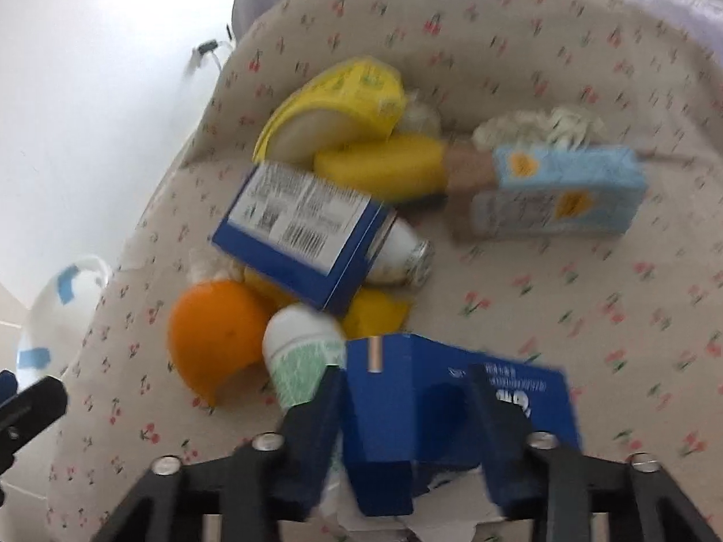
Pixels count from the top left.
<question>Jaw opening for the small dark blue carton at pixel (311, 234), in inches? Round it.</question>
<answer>2 in</answer>
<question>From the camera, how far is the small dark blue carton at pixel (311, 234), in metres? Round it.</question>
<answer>0.16 m</answer>
